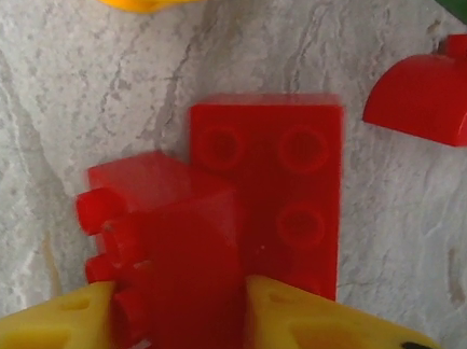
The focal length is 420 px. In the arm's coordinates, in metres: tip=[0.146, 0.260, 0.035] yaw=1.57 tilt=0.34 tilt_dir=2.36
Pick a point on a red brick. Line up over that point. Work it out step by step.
Red brick: pixel (174, 227)
Going straight down, the gripper lands at: (179, 300)
Error right in the picture ≈ -0.004 m
Error up in the picture ≈ 0.023 m
Picture right, in the arm's axes = (cos(yaw), sin(yaw)) = (cos(1.57), sin(1.57)) = (0.001, 1.000)
Picture up, in the arm's axes = (-sin(yaw), cos(yaw)) = (-1.000, 0.001)
Move = error right × picture right + error up × picture up = -0.004 × (0.001, 1.000) + 0.023 × (-1.000, 0.001) = (-0.023, -0.004) m
Target = tip + move = (0.146, 0.260) + (-0.023, -0.004) = (0.123, 0.256) m
Length of the move = √((-0.023)² + (-0.004)²) = 0.023 m
Lined up before moving (within 0.02 m)? 0.023 ≥ 0.02, so no
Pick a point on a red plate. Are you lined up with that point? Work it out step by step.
Red plate: pixel (287, 163)
Going straight down, the gripper lands at: (179, 300)
Error right in the picture ≈ 0.026 m
Error up in the picture ≈ 0.029 m
Picture right, in the arm's axes = (cos(yaw), sin(yaw)) = (cos(1.57), sin(1.57)) = (0.001, 1.000)
Picture up, in the arm's axes = (-sin(yaw), cos(yaw)) = (-1.000, 0.001)
Move = error right × picture right + error up × picture up = 0.026 × (0.001, 1.000) + 0.029 × (-1.000, 0.001) = (-0.029, 0.026) m
Target = tip + move = (0.146, 0.260) + (-0.029, 0.026) = (0.117, 0.286) m
Length of the move = √((-0.029)² + 0.026²) = 0.039 m
Lined up (within 0.02 m)? 0.039 ≥ 0.02, so no
